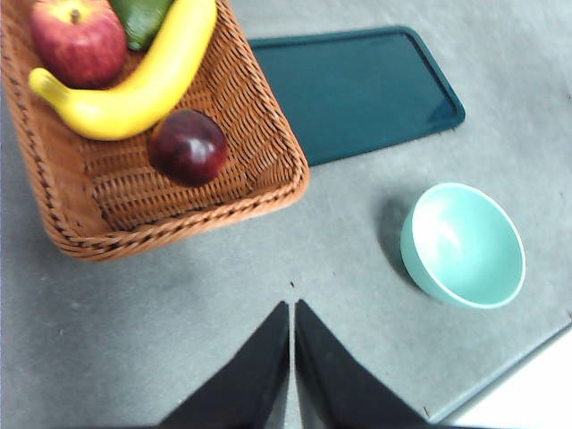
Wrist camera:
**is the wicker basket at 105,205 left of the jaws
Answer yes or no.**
Yes.

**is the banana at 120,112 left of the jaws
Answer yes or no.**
Yes.

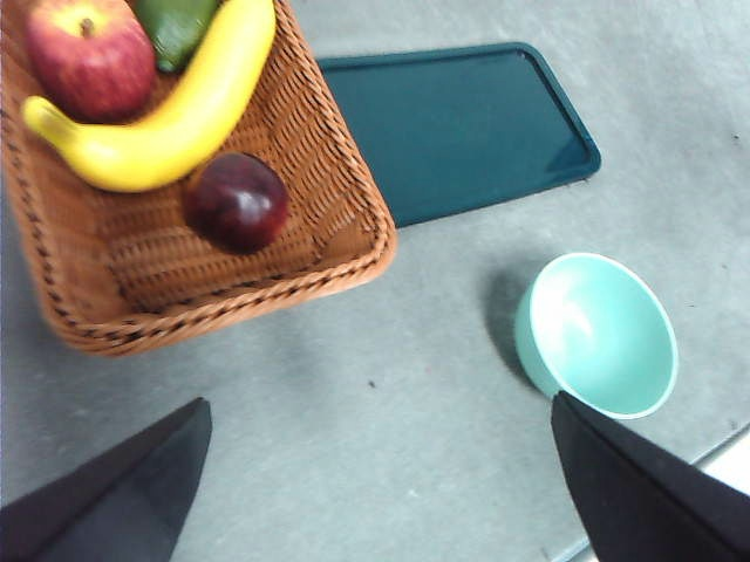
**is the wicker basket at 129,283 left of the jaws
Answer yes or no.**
Yes.

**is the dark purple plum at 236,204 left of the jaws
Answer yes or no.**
Yes.

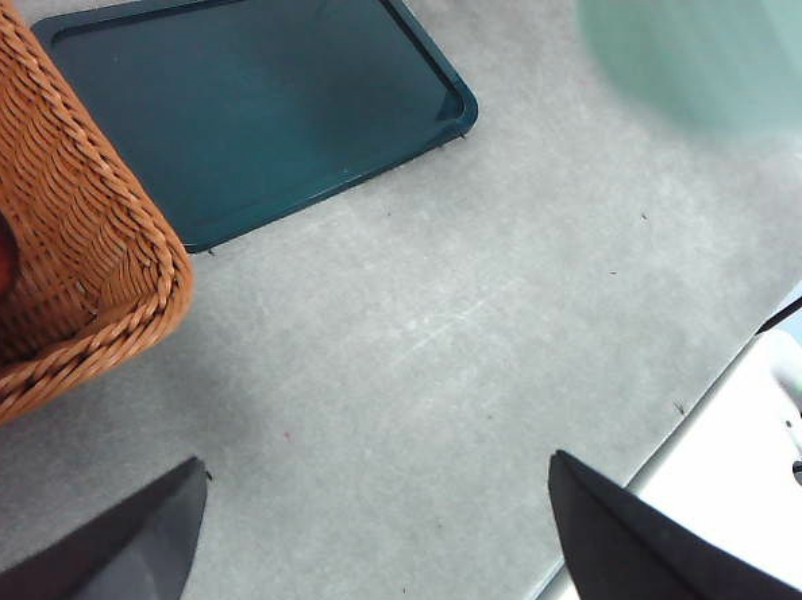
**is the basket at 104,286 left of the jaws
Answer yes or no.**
Yes.

